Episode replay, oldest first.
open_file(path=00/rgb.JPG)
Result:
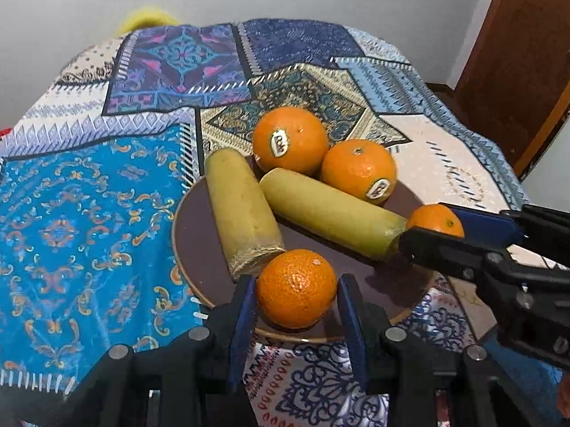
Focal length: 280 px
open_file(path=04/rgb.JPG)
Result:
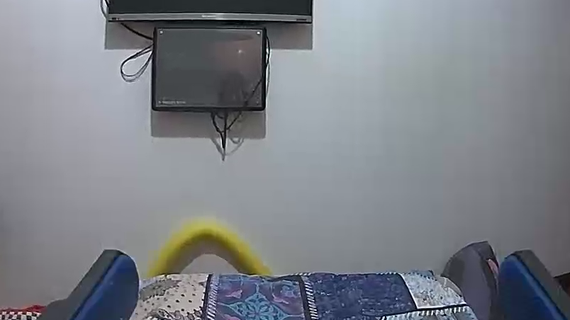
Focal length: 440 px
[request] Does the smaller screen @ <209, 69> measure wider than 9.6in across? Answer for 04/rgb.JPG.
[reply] Yes.
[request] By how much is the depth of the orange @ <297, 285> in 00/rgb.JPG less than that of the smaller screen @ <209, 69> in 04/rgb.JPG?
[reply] 51.8in.
